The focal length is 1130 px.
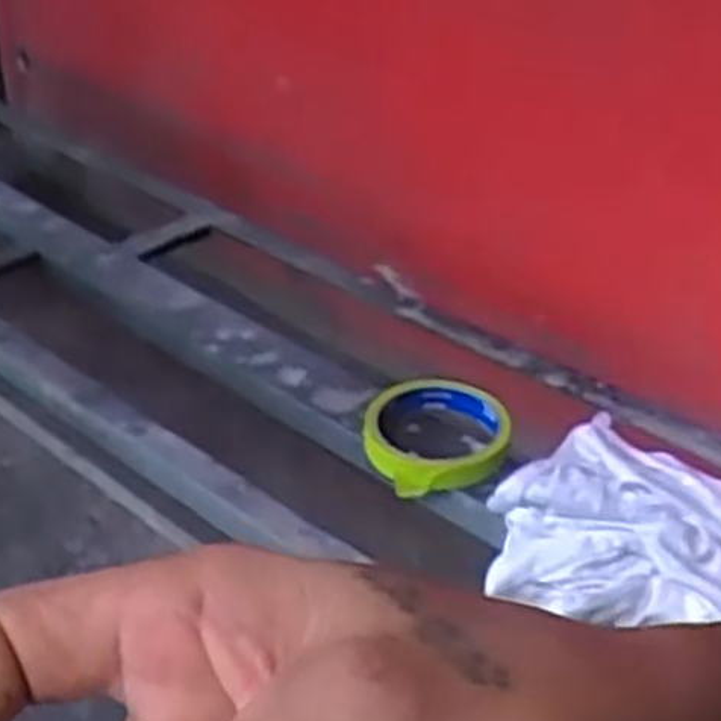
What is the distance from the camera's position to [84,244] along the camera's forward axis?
3.274 ft

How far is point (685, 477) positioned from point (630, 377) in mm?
457

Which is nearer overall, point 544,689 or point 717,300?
point 544,689

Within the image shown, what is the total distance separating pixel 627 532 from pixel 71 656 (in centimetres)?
45.0

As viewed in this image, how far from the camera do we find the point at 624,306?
3.202 feet

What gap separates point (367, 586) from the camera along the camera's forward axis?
211 mm

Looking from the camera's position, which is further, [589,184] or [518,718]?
[589,184]

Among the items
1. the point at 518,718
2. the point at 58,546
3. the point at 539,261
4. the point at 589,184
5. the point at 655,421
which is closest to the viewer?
the point at 518,718

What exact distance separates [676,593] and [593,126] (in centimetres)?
32.8

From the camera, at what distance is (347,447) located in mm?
758

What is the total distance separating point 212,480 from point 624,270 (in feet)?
1.332

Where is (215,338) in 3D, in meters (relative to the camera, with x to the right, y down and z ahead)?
(-0.108, -0.016, 0.845)

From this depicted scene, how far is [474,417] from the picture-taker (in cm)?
75.0

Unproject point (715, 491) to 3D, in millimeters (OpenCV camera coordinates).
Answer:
(189, 70, 612)

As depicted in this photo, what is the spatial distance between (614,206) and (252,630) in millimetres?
693

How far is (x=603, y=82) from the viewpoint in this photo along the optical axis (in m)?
0.704

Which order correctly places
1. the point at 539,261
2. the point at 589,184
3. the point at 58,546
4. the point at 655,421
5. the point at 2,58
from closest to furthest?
1. the point at 655,421
2. the point at 589,184
3. the point at 539,261
4. the point at 58,546
5. the point at 2,58

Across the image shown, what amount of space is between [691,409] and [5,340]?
62.0 centimetres

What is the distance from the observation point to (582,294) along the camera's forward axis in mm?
1007

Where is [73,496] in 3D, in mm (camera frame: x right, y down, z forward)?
(-309, 146, 1202)

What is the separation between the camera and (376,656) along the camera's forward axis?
19.5cm

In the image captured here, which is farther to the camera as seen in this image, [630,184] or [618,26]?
[630,184]

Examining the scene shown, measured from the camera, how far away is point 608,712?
19.9 centimetres
